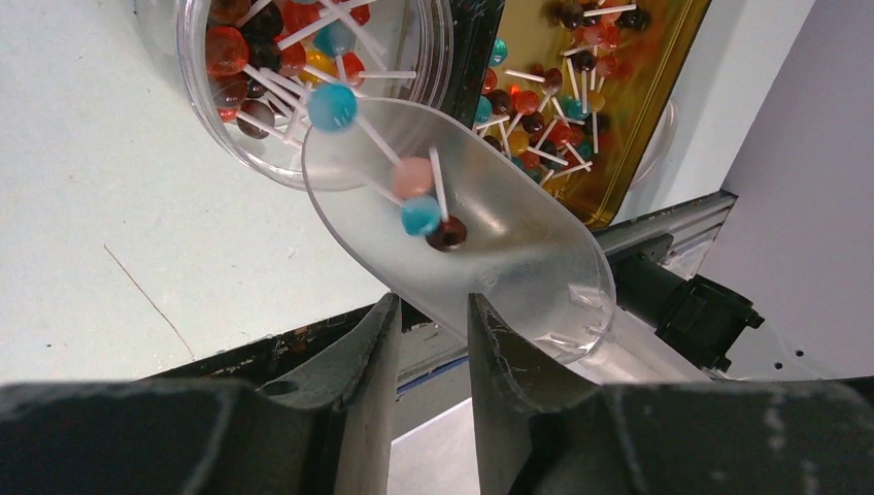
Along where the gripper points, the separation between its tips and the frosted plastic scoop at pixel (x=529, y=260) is 0.6 in.
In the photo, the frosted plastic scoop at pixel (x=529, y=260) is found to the right of the gripper.
